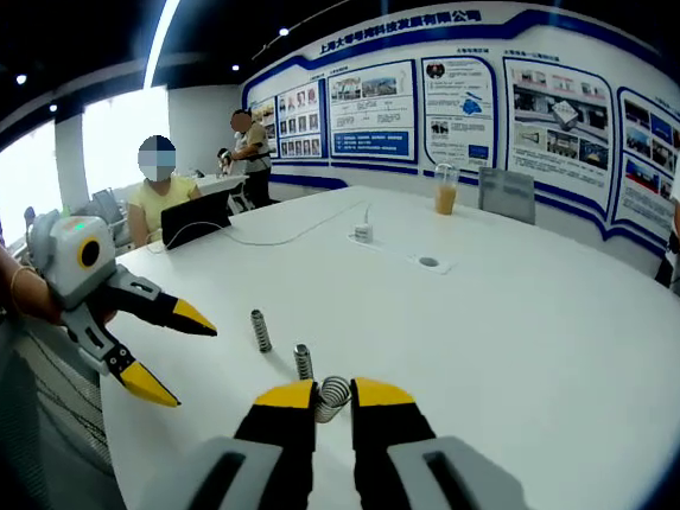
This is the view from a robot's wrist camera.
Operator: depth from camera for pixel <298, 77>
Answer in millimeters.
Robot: The depth is 2737mm.
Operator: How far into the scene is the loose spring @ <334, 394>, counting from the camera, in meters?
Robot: About 0.101m from the camera.
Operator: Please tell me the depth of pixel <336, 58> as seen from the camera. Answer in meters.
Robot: That's 2.241m.
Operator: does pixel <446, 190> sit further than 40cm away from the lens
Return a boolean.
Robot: True
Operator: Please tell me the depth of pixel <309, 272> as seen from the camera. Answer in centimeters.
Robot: That's 45.8cm.
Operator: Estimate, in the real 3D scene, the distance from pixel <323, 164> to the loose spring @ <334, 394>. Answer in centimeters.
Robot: The distance is about 320.3cm.
